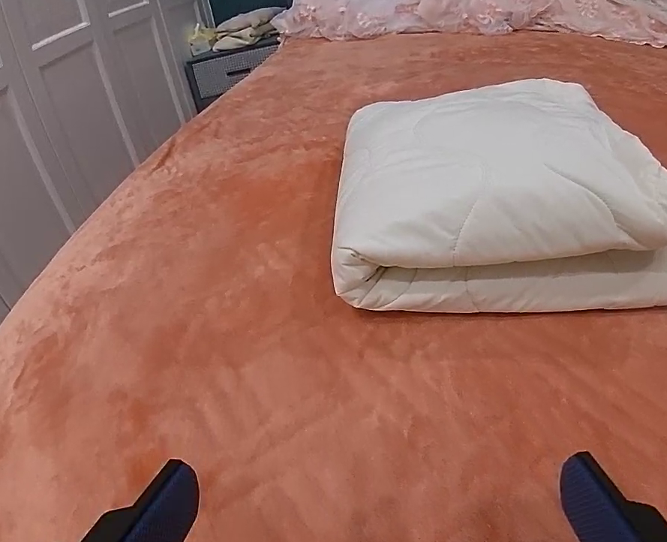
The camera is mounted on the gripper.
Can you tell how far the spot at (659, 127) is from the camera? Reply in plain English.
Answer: Measured from the camera, the spot at (659, 127) is 0.572 m away.
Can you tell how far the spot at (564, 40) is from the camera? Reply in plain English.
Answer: Measured from the camera, the spot at (564, 40) is 1.081 m away.
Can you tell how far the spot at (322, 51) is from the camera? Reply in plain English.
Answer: Measured from the camera, the spot at (322, 51) is 1.228 m away.
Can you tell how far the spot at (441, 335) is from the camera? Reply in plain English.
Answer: Measured from the camera, the spot at (441, 335) is 0.318 m away.
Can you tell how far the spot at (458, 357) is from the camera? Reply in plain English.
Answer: Measured from the camera, the spot at (458, 357) is 0.299 m away.
